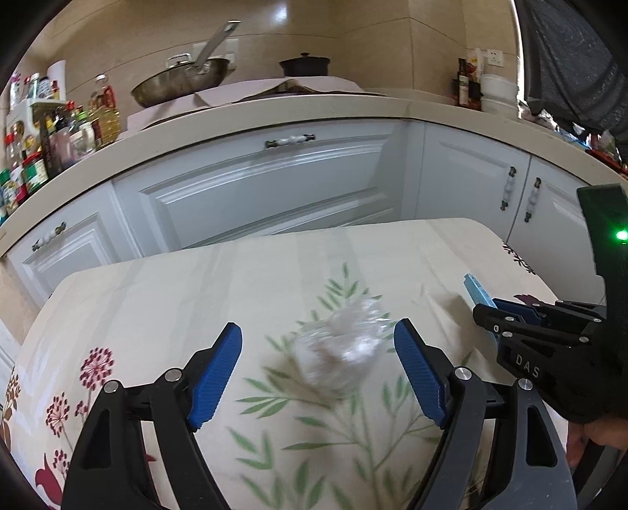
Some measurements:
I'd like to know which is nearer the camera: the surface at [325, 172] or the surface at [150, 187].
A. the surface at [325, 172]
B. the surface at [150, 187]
B.
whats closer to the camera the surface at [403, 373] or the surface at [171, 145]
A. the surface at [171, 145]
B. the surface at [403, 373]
B.
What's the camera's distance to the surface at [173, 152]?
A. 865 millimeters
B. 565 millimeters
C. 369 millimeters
C.
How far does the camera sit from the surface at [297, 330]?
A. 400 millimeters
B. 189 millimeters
B.
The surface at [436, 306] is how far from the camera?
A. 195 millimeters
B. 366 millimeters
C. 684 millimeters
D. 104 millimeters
A.
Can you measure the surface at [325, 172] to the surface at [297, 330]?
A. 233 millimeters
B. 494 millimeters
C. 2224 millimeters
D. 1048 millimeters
B.
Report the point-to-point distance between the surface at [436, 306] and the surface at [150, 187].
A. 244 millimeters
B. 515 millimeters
B.
